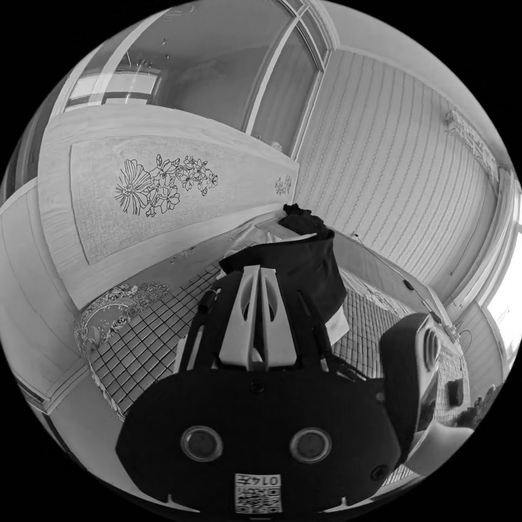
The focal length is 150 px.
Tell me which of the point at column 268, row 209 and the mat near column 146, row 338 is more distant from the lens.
The point at column 268, row 209 is further away.
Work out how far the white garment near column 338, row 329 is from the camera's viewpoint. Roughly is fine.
That's 40 centimeters.
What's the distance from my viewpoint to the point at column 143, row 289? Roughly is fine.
Estimated at 44 centimeters.
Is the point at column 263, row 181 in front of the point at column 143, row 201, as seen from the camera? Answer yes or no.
No.
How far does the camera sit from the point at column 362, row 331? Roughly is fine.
I'd estimate 66 centimeters.
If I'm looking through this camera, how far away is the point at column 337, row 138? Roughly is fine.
The point at column 337, row 138 sits about 134 centimeters away.
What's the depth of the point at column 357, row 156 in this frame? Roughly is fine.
That's 134 centimeters.
